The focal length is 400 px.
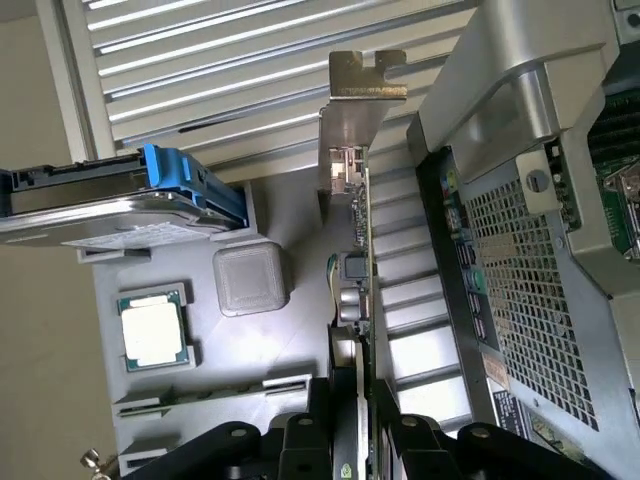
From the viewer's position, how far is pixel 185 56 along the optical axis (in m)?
0.321

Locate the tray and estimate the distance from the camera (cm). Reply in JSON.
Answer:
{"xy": [289, 340], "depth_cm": 30.0}

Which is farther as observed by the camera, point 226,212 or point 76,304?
point 76,304

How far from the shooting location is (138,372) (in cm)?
29.2

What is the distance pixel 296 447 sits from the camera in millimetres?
87

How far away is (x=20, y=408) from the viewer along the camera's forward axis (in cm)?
120.4

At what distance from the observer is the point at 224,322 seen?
0.301 m

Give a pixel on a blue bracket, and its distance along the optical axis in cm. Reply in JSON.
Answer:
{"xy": [169, 170], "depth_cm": 15.6}

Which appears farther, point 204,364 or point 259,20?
point 259,20

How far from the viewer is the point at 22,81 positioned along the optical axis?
4.001 feet

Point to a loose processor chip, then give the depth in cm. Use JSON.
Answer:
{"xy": [151, 330], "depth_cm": 28.8}

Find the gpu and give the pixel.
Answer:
(358,250)

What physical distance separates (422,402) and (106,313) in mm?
253

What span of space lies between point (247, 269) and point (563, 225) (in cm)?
12.7

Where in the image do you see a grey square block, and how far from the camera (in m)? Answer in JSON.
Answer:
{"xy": [249, 280], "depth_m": 0.162}

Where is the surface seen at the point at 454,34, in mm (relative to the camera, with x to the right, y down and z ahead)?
(109, -170, 315)

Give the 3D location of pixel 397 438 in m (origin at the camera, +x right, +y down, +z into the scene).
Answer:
(0.019, 0.046, 0.092)

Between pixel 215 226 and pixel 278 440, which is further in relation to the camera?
pixel 215 226

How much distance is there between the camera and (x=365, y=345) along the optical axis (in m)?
0.130

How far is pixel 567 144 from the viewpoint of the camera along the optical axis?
153mm

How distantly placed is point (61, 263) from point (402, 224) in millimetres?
1258

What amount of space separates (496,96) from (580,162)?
43 millimetres
